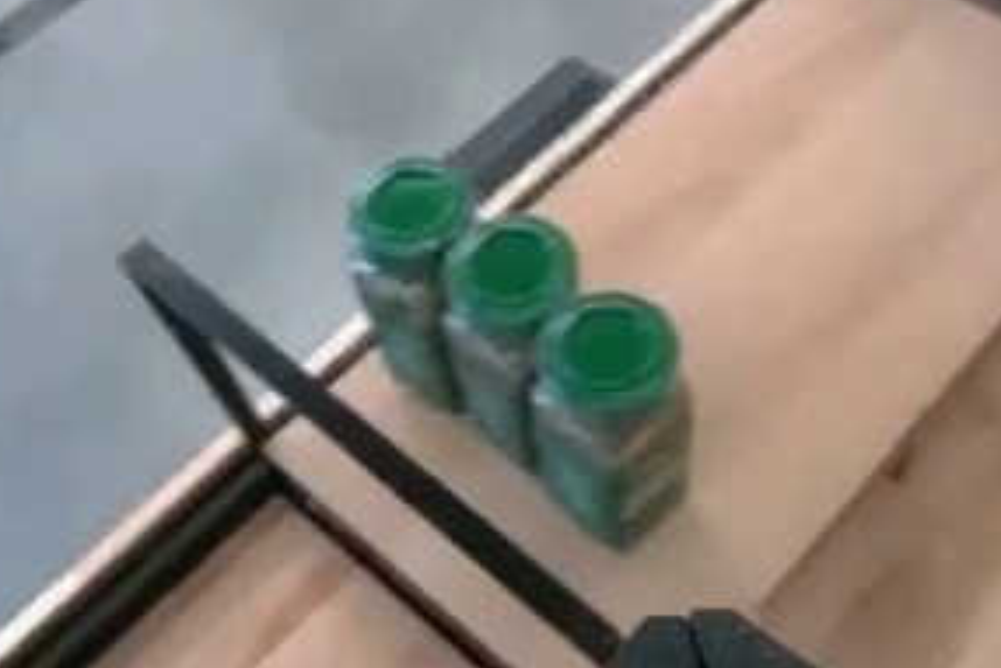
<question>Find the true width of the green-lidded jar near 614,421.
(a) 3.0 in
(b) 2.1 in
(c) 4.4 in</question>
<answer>b</answer>
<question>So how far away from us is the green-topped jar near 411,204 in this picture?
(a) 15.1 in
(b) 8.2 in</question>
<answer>a</answer>
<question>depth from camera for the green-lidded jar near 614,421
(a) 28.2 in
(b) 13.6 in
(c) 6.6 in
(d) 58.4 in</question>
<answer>b</answer>
